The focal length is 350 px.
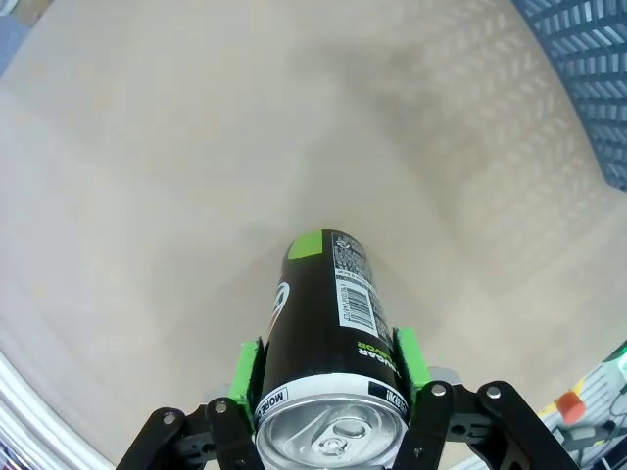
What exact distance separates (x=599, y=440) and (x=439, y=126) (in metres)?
0.70

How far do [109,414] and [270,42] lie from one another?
38.4cm

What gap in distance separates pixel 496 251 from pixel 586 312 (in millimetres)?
128

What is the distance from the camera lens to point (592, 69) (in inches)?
6.18

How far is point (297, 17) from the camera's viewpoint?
0.19 metres

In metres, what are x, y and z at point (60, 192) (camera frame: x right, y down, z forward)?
(-0.211, -0.049, 0.231)

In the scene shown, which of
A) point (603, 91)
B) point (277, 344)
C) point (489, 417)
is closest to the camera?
point (489, 417)

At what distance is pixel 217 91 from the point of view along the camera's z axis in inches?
8.23

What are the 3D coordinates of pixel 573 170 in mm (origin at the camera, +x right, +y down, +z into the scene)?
(194, -63, 219)

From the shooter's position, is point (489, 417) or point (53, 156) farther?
point (53, 156)

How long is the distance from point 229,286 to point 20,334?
0.27 metres

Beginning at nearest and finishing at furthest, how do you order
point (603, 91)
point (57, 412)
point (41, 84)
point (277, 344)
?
1. point (277, 344)
2. point (603, 91)
3. point (41, 84)
4. point (57, 412)

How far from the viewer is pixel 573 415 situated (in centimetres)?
35.3

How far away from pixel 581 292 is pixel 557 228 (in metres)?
0.07

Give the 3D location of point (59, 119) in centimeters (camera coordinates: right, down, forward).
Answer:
(-20.6, -10.5, 21.1)

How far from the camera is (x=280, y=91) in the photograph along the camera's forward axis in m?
0.21

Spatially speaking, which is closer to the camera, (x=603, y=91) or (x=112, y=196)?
(x=603, y=91)

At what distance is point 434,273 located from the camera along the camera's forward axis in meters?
0.25

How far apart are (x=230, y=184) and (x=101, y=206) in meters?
0.11

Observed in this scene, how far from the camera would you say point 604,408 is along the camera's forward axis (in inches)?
18.88

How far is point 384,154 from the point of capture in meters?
0.22

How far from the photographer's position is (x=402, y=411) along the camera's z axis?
0.10m

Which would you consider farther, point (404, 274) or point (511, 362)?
point (511, 362)
